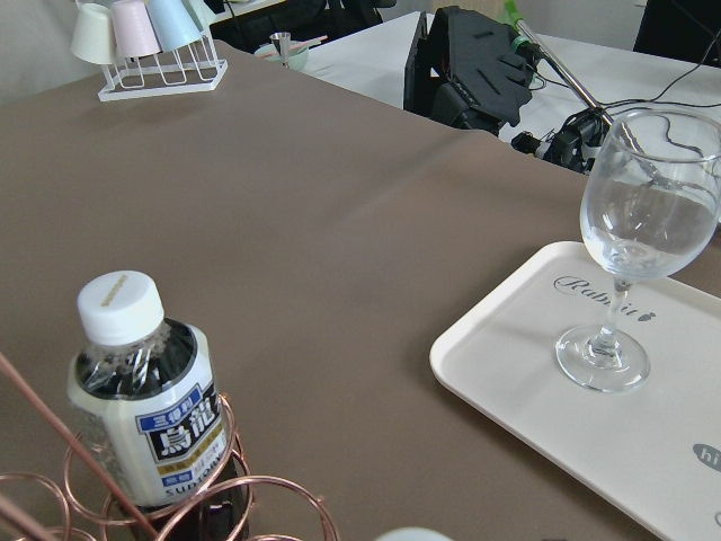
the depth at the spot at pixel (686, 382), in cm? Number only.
39.6
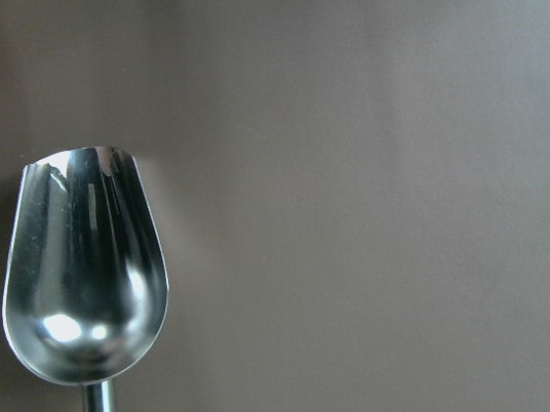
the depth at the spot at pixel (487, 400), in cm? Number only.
34.1
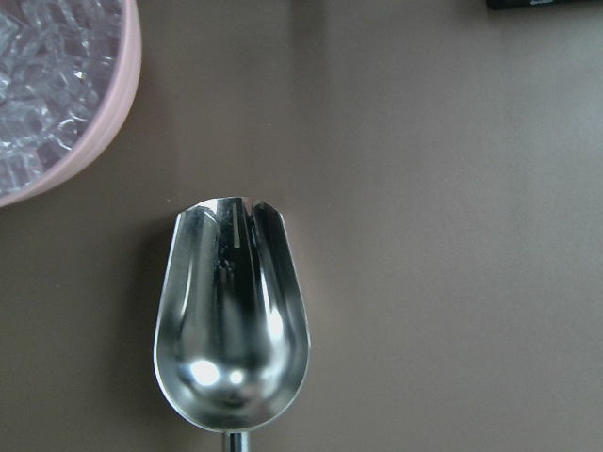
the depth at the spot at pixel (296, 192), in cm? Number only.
31.3
